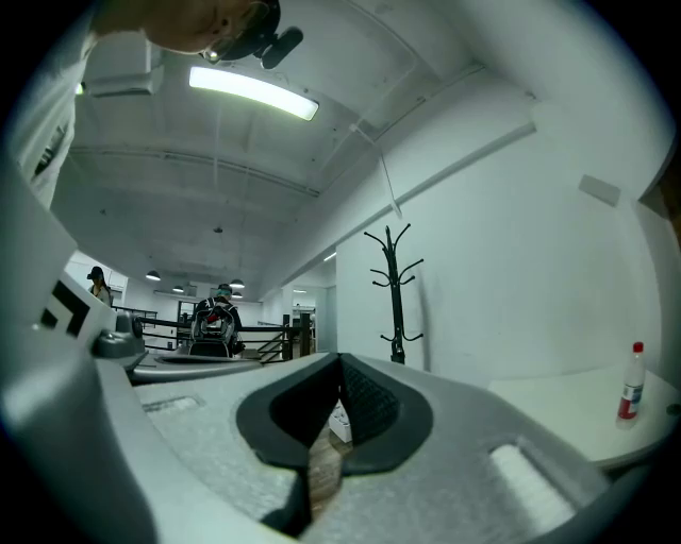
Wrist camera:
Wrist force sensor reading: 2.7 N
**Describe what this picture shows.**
A fisheye view over a grey gripper shows a white room with a black coat rack, a bottle on a white table, a long ceiling light and a few people, one leaning in close at the top left.

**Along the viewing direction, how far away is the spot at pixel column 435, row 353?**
About 0.93 meters.

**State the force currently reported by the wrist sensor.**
2.7 N

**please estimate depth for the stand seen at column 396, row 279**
About 0.95 meters.

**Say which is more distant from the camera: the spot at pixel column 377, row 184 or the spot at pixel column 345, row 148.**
The spot at pixel column 345, row 148.

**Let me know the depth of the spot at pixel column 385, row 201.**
About 1.49 meters.

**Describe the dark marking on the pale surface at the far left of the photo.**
Black angular, chevron-like shapes

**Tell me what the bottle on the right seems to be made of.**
It seems to be made of clear plastic.

